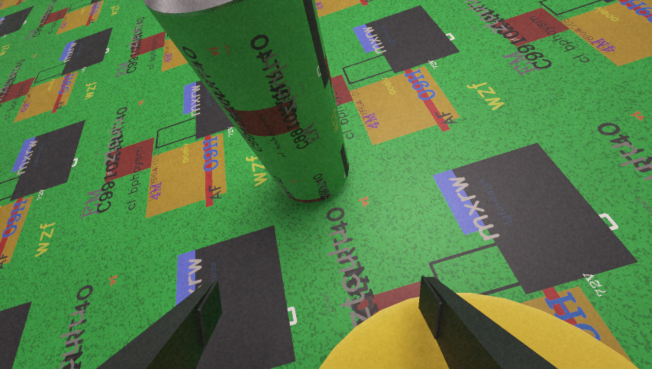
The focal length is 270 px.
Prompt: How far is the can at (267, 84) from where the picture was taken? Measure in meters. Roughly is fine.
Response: 0.09 m

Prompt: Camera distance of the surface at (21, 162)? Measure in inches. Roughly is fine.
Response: 11 in

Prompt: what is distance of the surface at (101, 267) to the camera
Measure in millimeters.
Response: 193 mm

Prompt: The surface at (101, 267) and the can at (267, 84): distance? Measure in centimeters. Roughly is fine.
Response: 20 cm

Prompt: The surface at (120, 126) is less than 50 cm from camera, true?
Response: yep

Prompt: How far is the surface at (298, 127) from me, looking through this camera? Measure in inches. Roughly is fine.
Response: 5 in

